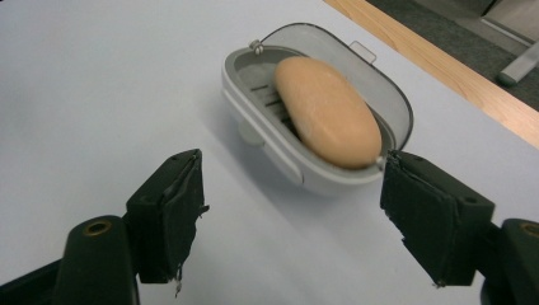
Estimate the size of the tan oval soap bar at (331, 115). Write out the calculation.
True size ≈ 8.2 cm
Opposite edges: (302, 57), (357, 168)
Size in the image = sqrt((357 - 302)^2 + (168 - 57)^2) = 124 px
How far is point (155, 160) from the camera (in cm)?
21.0
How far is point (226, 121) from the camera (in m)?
0.226
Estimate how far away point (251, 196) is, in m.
0.196
